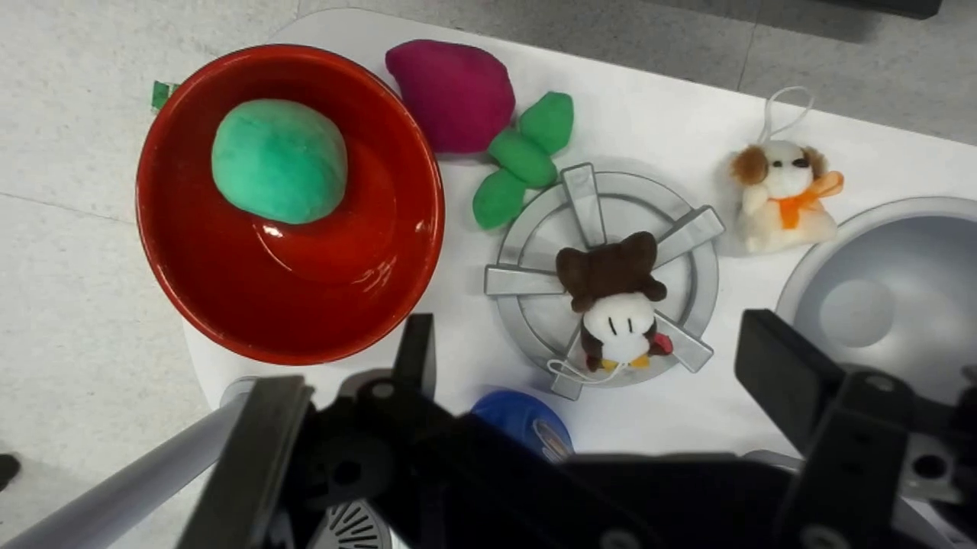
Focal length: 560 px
<question>If this photo were cropped to just its right half, would most of the dog plush located at (x=786, y=201) survive the crop?</question>
<answer>yes</answer>
<question>Suppose a detector swapped the horizontal pixel positions of the dog plush located at (x=786, y=201) and the plush toy, with x growing rightward. Would the x-value it gives the plush toy be too large or too small?</question>
<answer>too large</answer>
<question>Discarding the one that sits higher in the picture, which of the plush toy or the beet plush located at (x=458, y=94) is kept?</question>
<answer>the plush toy</answer>
<question>A person faces the camera. To push the plush toy toward the beet plush located at (x=458, y=94), which way should they slide it, their left or right?</question>
<answer>right</answer>
